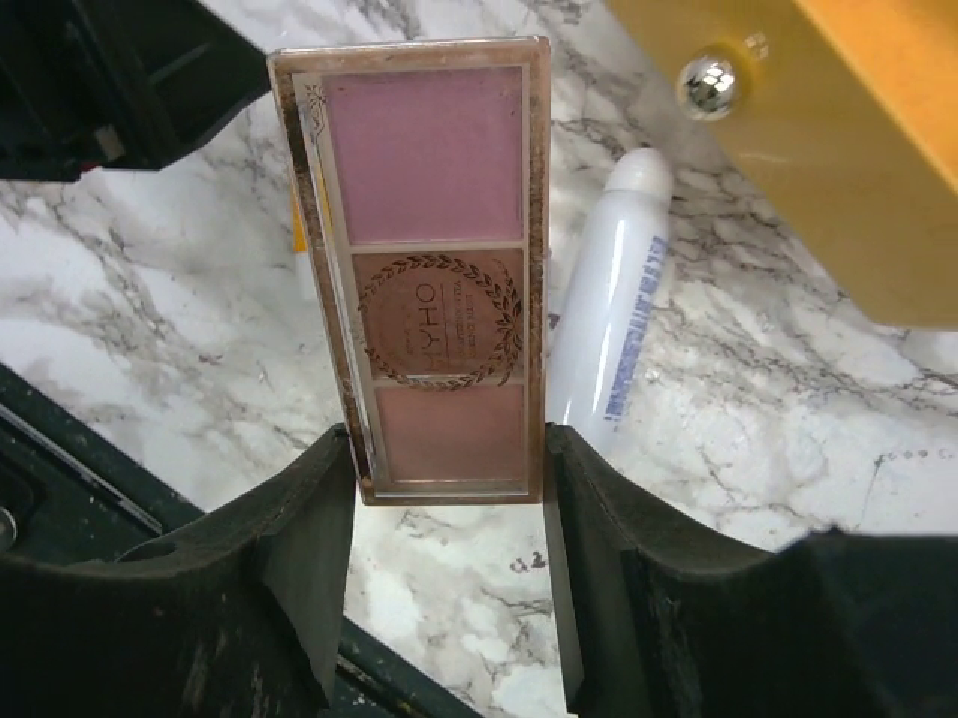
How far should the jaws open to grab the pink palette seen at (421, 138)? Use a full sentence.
Edge to edge, the pink palette seen at (421, 138) spans 4.3cm.

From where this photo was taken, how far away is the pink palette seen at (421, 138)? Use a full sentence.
The picture puts the pink palette seen at (421, 138) at a depth of 10.0cm.

